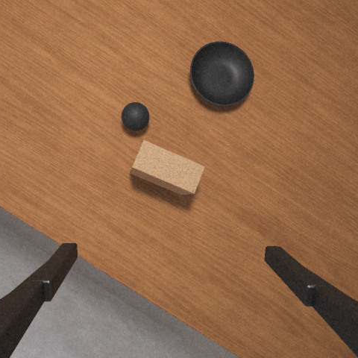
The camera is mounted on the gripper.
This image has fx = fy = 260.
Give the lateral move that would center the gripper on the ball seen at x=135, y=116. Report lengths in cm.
3.9 centimetres left
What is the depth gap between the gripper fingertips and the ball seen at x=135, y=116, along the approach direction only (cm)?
35.5 centimetres
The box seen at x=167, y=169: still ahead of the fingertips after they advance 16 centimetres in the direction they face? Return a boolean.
true
